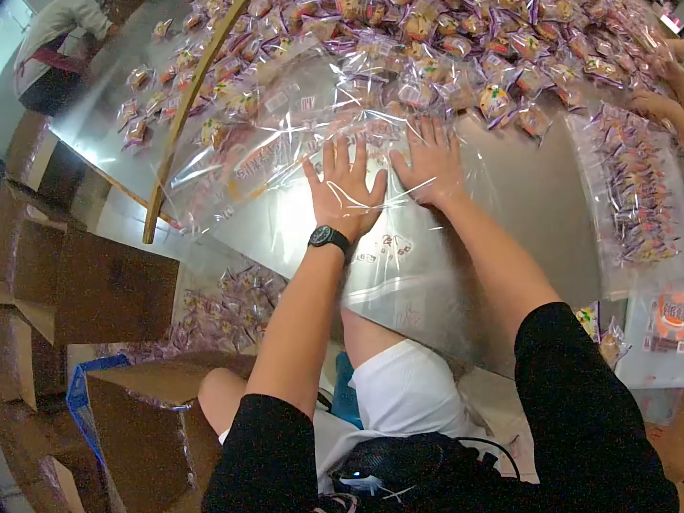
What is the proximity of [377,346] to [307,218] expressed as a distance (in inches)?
8.69

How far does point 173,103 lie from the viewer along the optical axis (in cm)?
48.7

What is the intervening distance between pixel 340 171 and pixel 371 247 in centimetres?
12.6

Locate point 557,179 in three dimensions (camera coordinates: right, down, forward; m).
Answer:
(0.374, -0.139, 0.403)

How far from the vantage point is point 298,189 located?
1.474ft

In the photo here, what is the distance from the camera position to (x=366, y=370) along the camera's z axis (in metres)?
0.444

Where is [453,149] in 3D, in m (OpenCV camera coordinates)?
(0.178, -0.176, 0.432)

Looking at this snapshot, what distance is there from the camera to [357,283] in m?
0.435

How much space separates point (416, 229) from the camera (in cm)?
43.3

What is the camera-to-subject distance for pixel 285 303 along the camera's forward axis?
1.046ft

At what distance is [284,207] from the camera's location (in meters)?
0.450

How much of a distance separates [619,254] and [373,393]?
0.524 metres

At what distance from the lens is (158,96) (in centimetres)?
50.1

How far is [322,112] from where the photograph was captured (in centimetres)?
45.7

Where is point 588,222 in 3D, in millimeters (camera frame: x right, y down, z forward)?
(434, -61, 383)

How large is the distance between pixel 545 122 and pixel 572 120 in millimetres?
126
